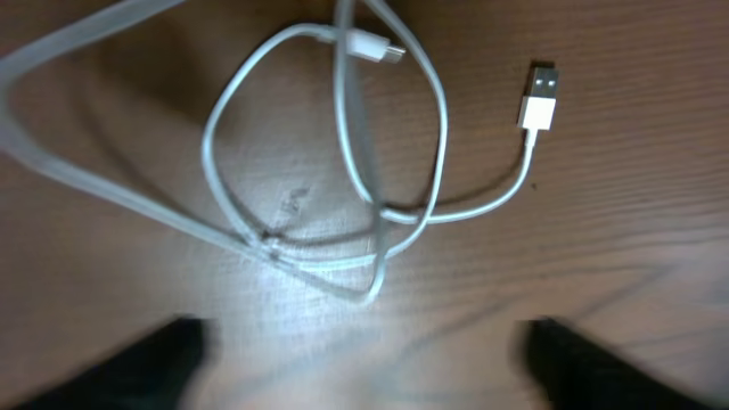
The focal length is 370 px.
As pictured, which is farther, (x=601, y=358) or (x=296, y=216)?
(x=296, y=216)

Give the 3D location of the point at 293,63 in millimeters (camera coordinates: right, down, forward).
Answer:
(-27, -53, 137)

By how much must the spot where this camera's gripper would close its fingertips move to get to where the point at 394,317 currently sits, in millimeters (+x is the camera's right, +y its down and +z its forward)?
(16, 25, 101)

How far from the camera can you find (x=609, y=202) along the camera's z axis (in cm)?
19.6

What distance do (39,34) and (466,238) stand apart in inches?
7.23

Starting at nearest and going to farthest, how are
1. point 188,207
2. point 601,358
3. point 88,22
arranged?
point 601,358 → point 88,22 → point 188,207

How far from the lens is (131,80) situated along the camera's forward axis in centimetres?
12.8

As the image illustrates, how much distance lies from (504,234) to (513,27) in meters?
0.096

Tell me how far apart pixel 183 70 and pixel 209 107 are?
0.049 feet

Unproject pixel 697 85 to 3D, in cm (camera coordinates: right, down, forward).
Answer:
(16.1, -5.8, 17.9)

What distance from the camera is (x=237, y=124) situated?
0.464 ft

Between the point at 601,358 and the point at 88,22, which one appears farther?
the point at 88,22

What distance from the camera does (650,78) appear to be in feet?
0.563

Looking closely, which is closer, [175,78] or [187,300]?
[175,78]

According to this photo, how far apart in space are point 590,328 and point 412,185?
16.5cm

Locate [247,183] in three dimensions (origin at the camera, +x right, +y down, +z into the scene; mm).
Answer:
(-49, -9, 151)

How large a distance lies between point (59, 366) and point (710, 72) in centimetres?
33.4

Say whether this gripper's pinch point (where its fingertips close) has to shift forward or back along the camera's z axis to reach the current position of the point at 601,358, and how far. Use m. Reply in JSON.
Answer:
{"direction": "back", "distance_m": 0.029}

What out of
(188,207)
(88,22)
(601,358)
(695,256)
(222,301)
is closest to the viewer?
(601,358)

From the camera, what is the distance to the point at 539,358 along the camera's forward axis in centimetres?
8.2

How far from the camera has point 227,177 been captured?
149 millimetres

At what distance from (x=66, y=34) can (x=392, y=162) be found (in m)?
0.122

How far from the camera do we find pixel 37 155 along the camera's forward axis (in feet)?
0.430

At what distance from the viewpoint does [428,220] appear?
0.176 m

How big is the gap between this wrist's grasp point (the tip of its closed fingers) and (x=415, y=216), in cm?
8.7

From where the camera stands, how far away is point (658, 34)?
0.536 feet

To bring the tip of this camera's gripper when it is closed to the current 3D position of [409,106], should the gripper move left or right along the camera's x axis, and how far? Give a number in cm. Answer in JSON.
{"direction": "right", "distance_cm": 1.8}
